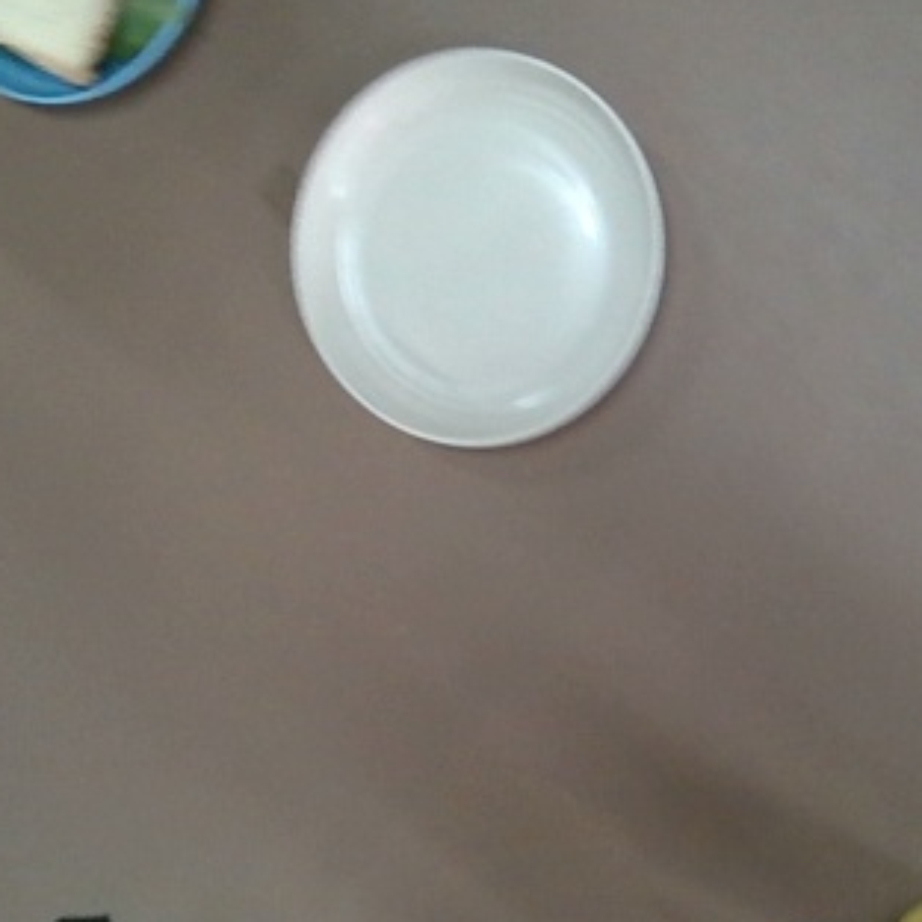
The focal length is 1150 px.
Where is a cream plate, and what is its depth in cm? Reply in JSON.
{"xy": [480, 237], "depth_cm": 60.5}
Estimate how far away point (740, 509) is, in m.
0.592
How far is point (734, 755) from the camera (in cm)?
61.1
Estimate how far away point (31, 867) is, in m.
0.757
